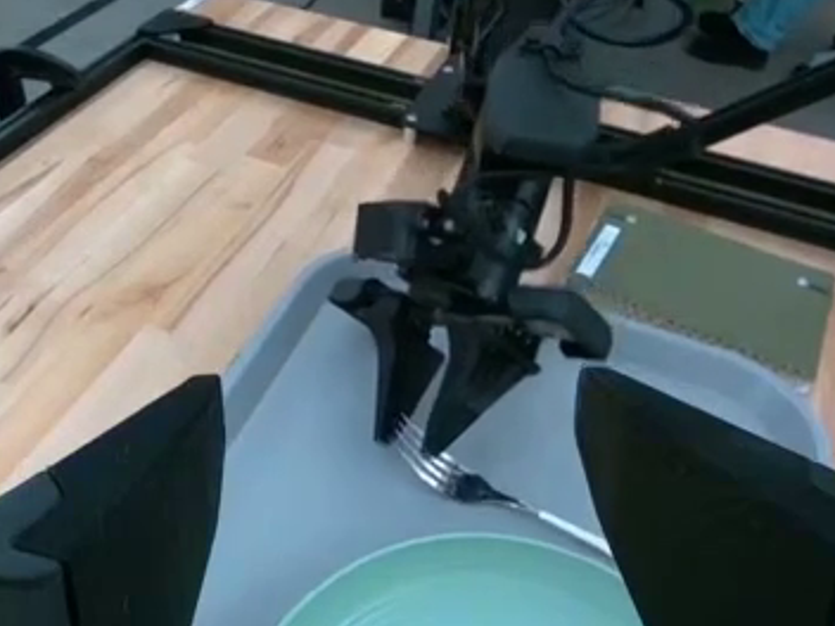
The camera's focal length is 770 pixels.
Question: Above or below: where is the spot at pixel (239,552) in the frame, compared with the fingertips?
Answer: Below.

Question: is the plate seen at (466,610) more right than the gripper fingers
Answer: Yes.

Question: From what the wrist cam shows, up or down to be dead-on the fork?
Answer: Down.

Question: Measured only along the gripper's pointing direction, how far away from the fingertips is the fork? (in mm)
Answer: 296 millimeters.

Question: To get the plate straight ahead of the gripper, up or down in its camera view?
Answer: Down.

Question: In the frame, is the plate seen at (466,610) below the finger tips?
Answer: Yes.

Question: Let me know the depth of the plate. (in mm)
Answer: 397 millimeters.

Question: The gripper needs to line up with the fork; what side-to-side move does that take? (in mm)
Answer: Right by 59 millimeters.

